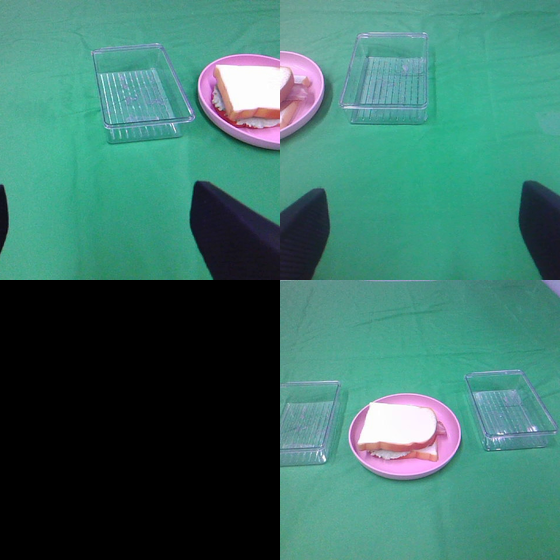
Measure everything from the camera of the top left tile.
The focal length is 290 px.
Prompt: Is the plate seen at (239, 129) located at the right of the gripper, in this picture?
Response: Yes.

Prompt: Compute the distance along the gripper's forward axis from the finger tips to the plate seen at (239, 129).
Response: ~0.318 m.

